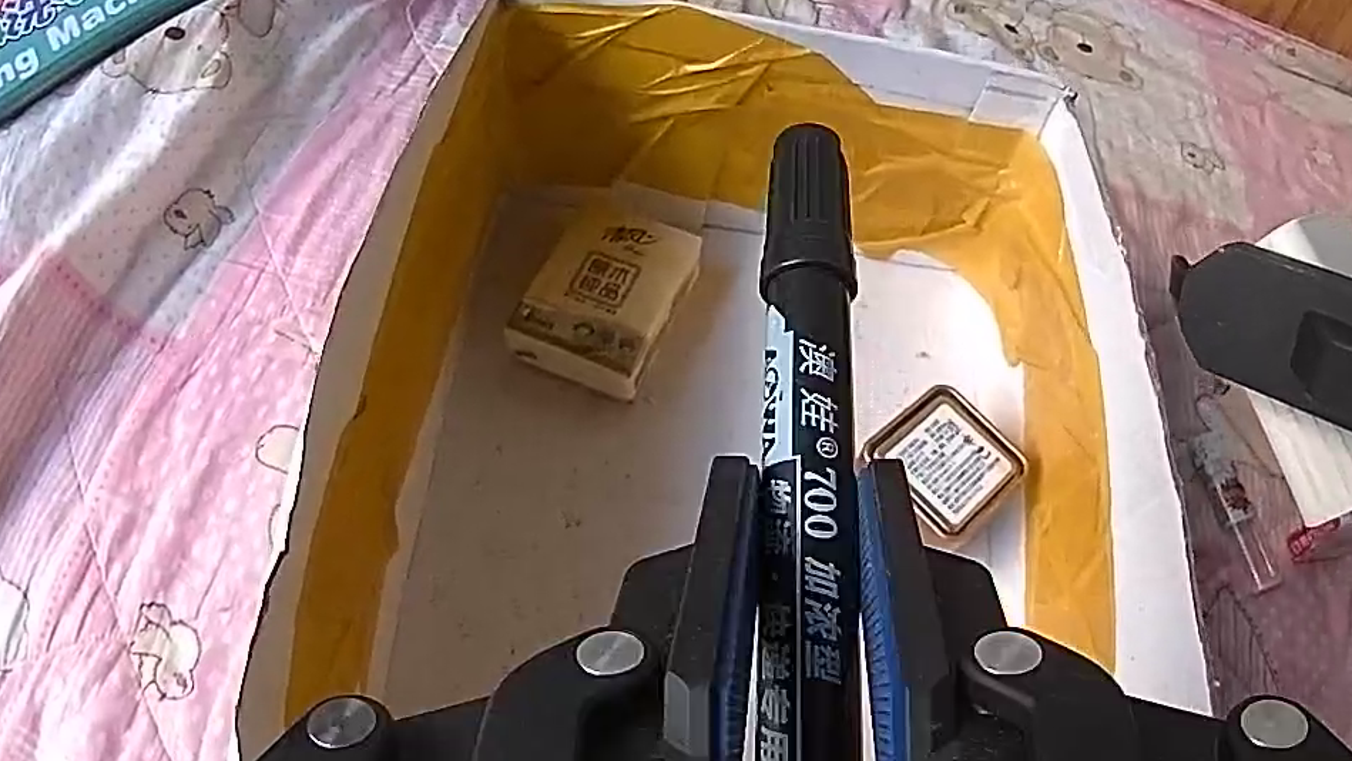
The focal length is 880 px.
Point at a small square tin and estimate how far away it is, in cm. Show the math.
Position in the image: (943, 458)
Endpoints: (904, 411), (990, 514)
Apparent size = sqrt((990 - 904)^2 + (514 - 411)^2) = 134 px
Actual size: about 4.7 cm
Depth = focal length * actual size / apparent size = 880 * 4.7 / 134 = 30.9 cm
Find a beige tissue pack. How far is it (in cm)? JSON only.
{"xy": [604, 299], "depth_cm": 33.3}
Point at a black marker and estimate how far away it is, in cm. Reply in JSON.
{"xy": [801, 431], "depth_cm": 12.4}
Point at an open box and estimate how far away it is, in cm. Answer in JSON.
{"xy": [1106, 288], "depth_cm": 27.2}
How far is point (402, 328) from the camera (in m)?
0.261
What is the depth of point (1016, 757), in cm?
7.0
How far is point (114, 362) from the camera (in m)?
0.285
